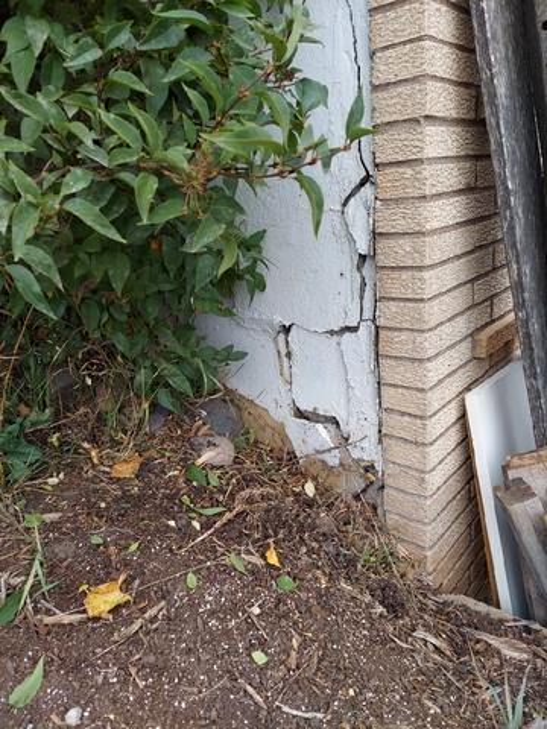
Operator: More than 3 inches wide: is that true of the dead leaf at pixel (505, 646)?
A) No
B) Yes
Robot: A
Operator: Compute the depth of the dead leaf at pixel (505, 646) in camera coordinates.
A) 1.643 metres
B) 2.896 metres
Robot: A
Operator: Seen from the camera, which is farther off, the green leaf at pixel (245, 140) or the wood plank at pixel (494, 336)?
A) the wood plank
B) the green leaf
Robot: A
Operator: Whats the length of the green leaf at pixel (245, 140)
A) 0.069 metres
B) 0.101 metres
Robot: B
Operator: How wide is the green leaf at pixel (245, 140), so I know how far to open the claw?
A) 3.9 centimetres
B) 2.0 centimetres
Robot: A
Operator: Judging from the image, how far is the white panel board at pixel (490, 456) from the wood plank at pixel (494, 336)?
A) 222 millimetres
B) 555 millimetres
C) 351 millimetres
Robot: A
